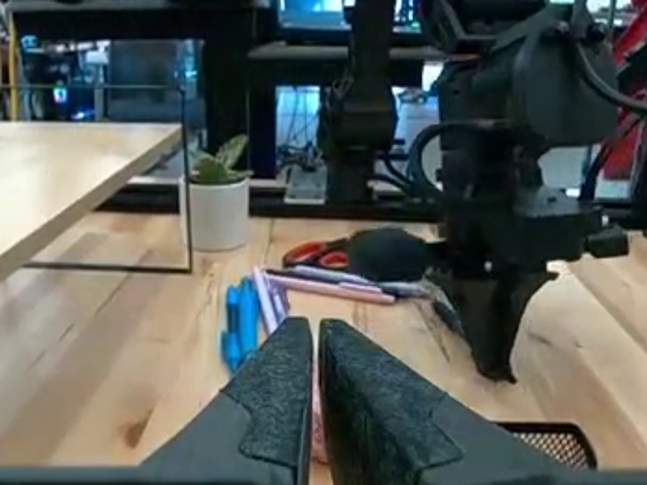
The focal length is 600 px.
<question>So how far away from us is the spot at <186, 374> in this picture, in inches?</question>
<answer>Close to 16.6 in.</answer>
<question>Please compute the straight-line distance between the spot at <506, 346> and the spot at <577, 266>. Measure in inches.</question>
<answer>About 10.2 in apart.</answer>
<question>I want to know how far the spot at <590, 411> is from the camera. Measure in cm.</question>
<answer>40.9 cm, roughly.</answer>
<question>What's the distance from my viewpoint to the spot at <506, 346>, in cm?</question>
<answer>Roughly 42.8 cm.</answer>
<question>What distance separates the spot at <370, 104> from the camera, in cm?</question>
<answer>Its depth is about 69.2 cm.</answer>
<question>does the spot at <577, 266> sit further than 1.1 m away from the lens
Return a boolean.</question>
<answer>False</answer>
